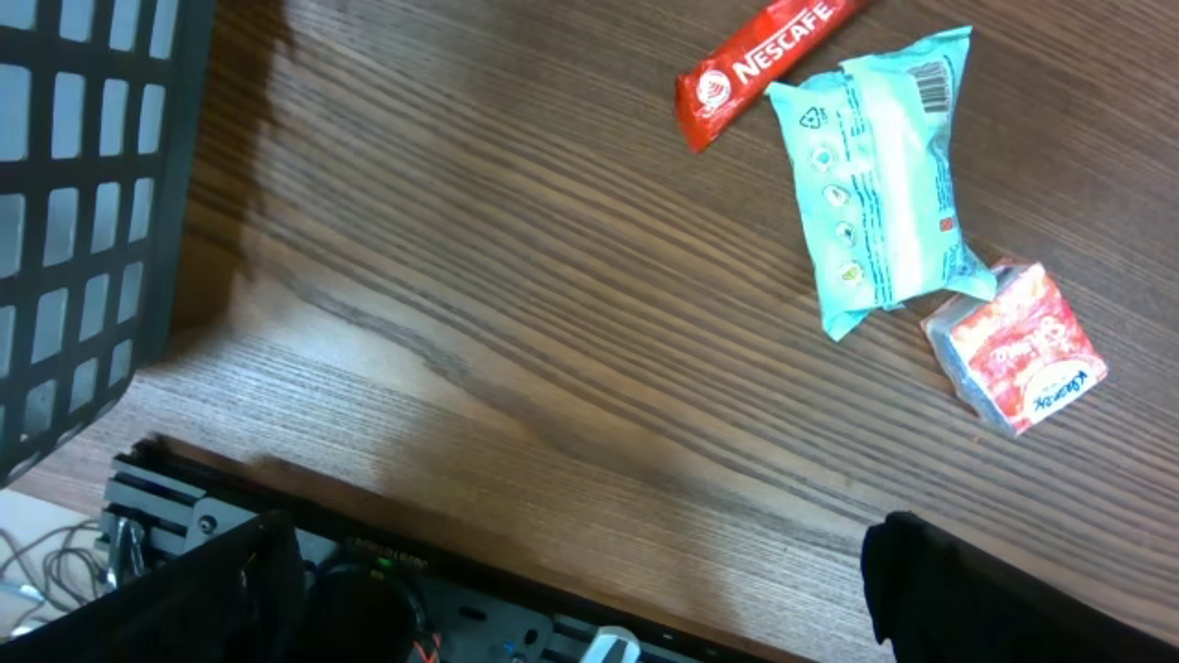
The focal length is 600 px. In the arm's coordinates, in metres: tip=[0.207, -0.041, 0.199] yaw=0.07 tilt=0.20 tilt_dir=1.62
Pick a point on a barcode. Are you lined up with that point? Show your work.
Barcode: pixel (931, 74)
Spot straight below the gripper: (588, 290)
Gap right in the picture ≈ 0.140 m
Gap up in the picture ≈ 0.098 m
Picture right, in the arm's axes = (cos(yaw), sin(yaw)) = (cos(0.07), sin(0.07)) = (0.998, 0.070)
Picture up, in the arm's axes = (-sin(yaw), cos(yaw)) = (-0.070, 0.998)
Move = gap right × picture right + gap up × picture up = 0.140 × (0.998, 0.070) + 0.098 × (-0.070, 0.998) = (0.133, 0.108) m
New position = tip + move = (0.207, -0.041) + (0.133, 0.108) = (0.340, 0.067) m
Distance to move = √(0.133² + 0.108²) = 0.171 m
Lined up (within 0.02 m)? 0.171 ≥ 0.02, so no
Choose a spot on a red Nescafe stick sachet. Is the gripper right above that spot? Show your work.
Red Nescafe stick sachet: pixel (734, 74)
Spot straight below the gripper: (588, 290)
Gap right in the picture ≈ 0.064 m
Gap up in the picture ≈ 0.101 m
Picture right, in the arm's axes = (cos(yaw), sin(yaw)) = (cos(0.07), sin(0.07)) = (0.998, 0.070)
Picture up, in the arm's axes = (-sin(yaw), cos(yaw)) = (-0.070, 0.998)
Move = gap right × picture right + gap up × picture up = 0.064 × (0.998, 0.070) + 0.101 × (-0.070, 0.998) = (0.057, 0.105) m
New position = tip + move = (0.207, -0.041) + (0.057, 0.105) = (0.264, 0.064) m
Distance to move = √(0.057² + 0.105²) = 0.119 m
Lined up (within 0.02 m)? 0.119 ≥ 0.02, so no
